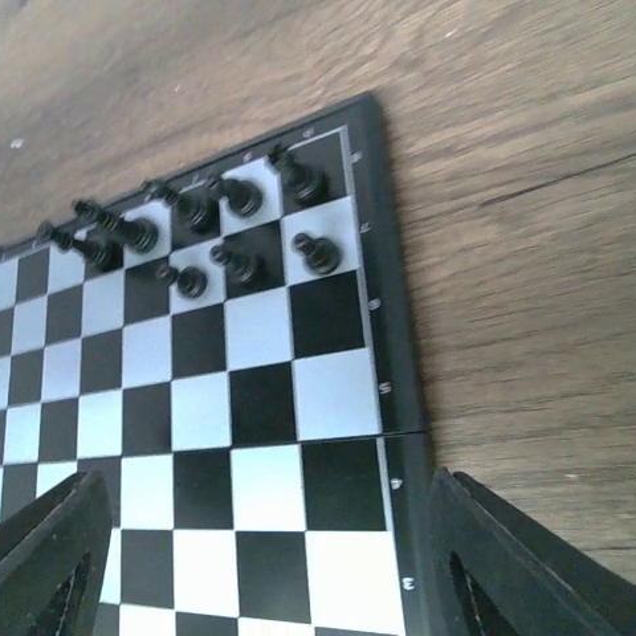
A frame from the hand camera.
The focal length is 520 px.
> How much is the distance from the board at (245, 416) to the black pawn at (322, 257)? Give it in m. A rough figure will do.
About 0.07 m
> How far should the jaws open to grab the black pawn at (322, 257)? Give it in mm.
About 12 mm
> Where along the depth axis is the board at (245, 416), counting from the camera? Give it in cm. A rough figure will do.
About 22 cm
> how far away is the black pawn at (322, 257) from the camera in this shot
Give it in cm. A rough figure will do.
About 20 cm
